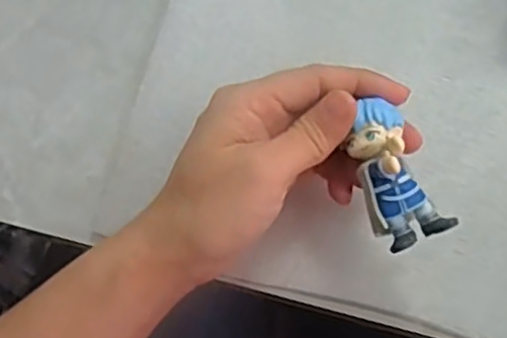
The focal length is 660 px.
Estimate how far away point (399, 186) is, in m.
0.258
